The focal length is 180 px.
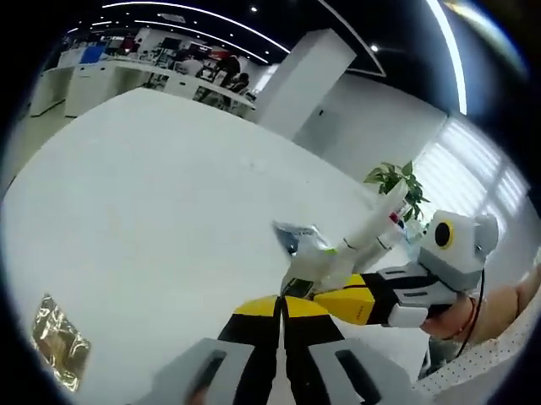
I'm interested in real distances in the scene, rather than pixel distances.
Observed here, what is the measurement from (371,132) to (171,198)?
2.98 m

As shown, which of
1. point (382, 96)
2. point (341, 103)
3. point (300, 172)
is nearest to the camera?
point (300, 172)

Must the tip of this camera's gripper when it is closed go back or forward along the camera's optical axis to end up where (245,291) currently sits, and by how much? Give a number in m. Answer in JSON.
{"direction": "forward", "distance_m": 0.045}

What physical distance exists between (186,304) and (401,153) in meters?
2.77

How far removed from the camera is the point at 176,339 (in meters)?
0.10

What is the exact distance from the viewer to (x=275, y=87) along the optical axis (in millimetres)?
2237

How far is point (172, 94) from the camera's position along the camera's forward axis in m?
1.43

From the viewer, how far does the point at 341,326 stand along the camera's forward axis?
0.20 m

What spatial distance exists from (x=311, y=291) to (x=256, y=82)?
19.583ft

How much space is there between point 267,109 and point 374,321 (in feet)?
9.05

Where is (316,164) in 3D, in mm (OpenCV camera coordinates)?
(208, -263, 923)

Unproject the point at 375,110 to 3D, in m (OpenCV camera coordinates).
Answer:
(1.623, -1.711, 2.281)

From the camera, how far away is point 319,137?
3.09 metres

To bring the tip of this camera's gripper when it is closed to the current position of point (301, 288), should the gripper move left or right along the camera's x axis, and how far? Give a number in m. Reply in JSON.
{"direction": "right", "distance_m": 0.020}

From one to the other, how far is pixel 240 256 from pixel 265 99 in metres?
2.85

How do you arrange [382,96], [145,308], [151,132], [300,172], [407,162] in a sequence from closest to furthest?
[145,308]
[151,132]
[300,172]
[407,162]
[382,96]

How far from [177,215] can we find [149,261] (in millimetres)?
72

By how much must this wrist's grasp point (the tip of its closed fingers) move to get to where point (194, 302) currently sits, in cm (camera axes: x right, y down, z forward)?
(-7.0, 2.7, 0.6)

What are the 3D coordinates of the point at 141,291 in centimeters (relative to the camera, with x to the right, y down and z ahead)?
(-11.3, 6.4, 10.5)

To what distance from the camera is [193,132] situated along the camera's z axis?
1.277ft

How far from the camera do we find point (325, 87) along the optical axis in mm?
2258

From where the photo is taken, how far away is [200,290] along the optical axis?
0.14 m

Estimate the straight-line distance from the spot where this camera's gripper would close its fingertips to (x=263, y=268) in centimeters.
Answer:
8.6

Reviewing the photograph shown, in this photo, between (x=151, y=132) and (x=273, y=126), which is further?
(x=273, y=126)

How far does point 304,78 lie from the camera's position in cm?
207.2

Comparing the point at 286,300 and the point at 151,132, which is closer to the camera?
the point at 286,300

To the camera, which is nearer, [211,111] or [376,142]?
[211,111]
